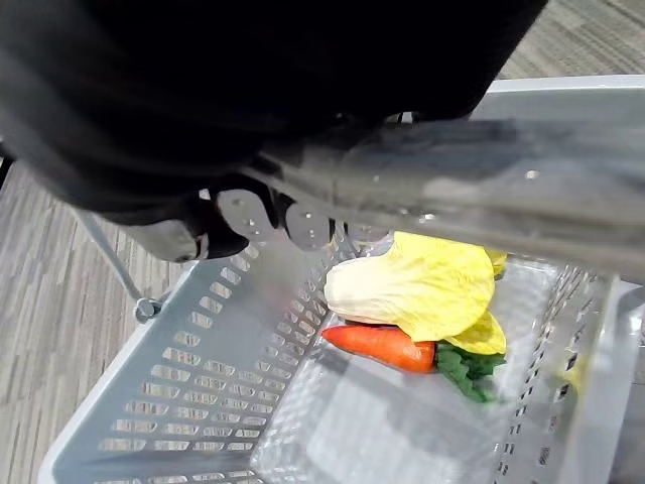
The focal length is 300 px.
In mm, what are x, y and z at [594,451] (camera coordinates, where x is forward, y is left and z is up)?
(91, -85, -60)

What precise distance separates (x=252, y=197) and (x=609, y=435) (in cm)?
12.9

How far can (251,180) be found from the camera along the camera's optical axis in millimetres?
82

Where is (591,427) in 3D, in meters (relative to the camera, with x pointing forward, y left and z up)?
(0.094, -0.087, -0.054)

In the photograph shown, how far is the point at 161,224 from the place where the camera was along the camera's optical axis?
0.083 m

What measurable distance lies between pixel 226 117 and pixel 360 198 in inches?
1.13

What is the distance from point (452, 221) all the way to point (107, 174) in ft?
0.212

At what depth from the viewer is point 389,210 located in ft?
0.184

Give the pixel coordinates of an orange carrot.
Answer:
(381, 344)

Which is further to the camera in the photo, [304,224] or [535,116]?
[535,116]

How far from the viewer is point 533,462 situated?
0.126 meters

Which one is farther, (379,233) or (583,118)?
(583,118)

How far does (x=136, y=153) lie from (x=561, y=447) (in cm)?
14.8

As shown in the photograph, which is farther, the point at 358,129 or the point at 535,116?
the point at 535,116

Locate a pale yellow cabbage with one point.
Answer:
(421,285)

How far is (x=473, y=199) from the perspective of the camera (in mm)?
48

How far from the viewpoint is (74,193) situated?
2.50 inches

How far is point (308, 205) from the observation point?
70 mm

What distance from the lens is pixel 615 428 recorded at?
91 mm
